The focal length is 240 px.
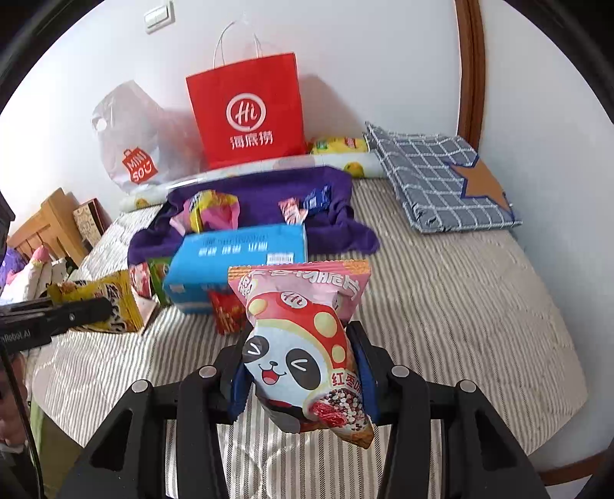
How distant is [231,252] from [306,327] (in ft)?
0.564

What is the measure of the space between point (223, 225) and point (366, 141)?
40.4 centimetres

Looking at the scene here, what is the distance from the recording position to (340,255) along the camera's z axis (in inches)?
11.97

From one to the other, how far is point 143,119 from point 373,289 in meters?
0.546

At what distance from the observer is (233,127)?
42.0 centimetres

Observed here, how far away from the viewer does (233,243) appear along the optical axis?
24.7 centimetres

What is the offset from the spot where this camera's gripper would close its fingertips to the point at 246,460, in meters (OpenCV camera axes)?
(-0.049, 0.127, 0.016)

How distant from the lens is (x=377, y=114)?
1.614ft

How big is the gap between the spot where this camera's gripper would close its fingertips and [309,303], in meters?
0.039

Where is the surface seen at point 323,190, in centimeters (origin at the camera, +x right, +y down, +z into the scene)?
(3.2, -12.2, 36.3)

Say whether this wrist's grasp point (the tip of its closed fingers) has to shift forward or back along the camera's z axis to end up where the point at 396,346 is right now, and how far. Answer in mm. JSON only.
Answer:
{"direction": "forward", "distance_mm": 79}

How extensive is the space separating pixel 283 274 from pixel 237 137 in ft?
1.467

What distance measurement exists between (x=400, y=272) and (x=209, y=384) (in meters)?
0.258

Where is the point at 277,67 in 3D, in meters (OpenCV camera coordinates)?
(-0.047, -0.370, 0.322)

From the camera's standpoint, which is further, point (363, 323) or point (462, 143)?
point (462, 143)

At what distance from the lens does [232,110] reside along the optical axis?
39.2cm

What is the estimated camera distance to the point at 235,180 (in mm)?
436

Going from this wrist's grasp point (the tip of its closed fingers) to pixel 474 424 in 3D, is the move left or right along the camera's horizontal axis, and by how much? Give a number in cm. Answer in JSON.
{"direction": "right", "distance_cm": 5.1}

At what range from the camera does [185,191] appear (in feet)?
1.443

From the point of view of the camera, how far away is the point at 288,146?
0.450m

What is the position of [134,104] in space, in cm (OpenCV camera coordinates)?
(-35.8, -34.2, 31.3)

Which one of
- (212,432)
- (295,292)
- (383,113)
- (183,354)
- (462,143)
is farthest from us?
(383,113)

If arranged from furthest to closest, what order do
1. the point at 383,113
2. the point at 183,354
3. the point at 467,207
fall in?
the point at 383,113 → the point at 467,207 → the point at 183,354

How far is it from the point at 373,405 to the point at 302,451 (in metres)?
0.137

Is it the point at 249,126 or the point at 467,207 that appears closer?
the point at 467,207

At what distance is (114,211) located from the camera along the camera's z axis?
66.3cm
